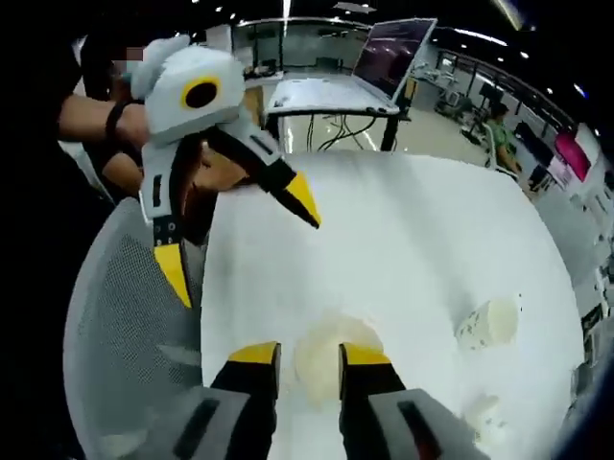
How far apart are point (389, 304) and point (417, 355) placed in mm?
89

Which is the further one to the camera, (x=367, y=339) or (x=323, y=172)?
(x=323, y=172)

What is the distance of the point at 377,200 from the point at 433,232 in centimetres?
12.9

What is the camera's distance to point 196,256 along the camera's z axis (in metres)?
0.30

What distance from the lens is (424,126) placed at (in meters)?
2.46

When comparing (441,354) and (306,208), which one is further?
(441,354)

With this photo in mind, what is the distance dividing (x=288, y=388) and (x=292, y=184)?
23.1 cm

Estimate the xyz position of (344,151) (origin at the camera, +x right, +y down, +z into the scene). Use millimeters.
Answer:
(96, -246, 483)

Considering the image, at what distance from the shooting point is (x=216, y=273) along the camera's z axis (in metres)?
0.29

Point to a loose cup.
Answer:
(487, 323)

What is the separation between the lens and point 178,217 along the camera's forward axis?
13.0 cm

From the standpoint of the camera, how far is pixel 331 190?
0.39 meters

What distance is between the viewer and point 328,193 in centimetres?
38.8

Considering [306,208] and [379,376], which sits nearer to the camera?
[379,376]

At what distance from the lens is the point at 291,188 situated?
0.551 ft

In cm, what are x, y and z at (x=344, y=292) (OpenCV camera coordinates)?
(5.2, 6.6, 27.6)

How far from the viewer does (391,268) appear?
297 millimetres

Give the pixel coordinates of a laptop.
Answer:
(389, 53)

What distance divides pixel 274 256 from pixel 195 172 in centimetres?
17.7
